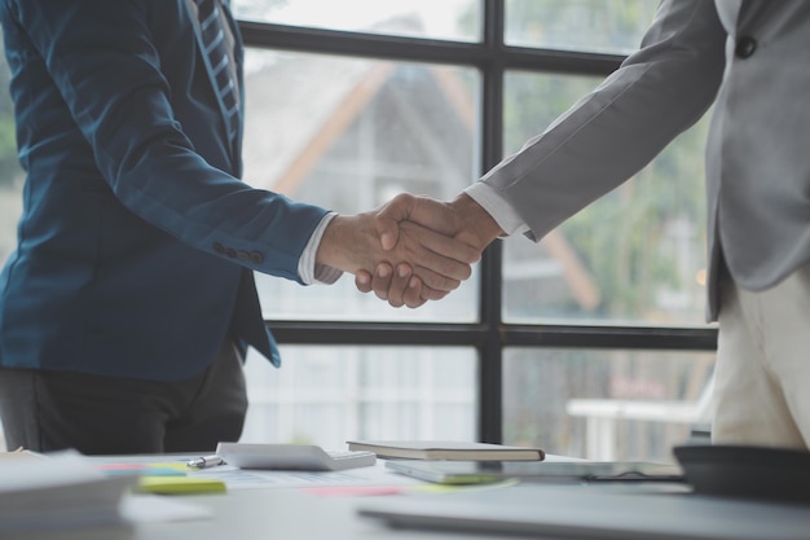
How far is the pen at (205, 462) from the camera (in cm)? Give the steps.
Opposite edges: (186, 465), (222, 458)
True span across the line of sight ≈ 4.2 cm
Span in the image = sqrt((222 - 186)^2 + (465 - 458)^2) = 37 px
Focal length ≈ 1090 px
Distance from the camera = focal length * true span / span in the image = 1090 * 4.2 / 37 = 123.7 cm
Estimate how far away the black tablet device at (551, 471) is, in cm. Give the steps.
Opposite edges: (392, 471), (682, 475)
True span across the line of sight ≈ 30.3 cm
Span in the image = sqrt((682 - 392)^2 + (475 - 471)^2) = 290 px
Distance from the camera = focal length * true span / span in the image = 1090 * 30.3 / 290 = 113.9 cm
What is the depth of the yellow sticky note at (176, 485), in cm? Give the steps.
Opposite edges: (137, 486), (226, 486)
True span across the line of sight ≈ 8.2 cm
Span in the image = 226 - 137 = 89 px
Distance from the camera = focal length * true span / span in the image = 1090 * 8.2 / 89 = 100.4 cm
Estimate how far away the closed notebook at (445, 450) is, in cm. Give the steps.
Opposite edges: (351, 450), (544, 451)
True span across the line of sight ≈ 24.5 cm
Span in the image = sqrt((544 - 351)^2 + (451 - 450)^2) = 193 px
Distance from the camera = focal length * true span / span in the image = 1090 * 24.5 / 193 = 138.4 cm
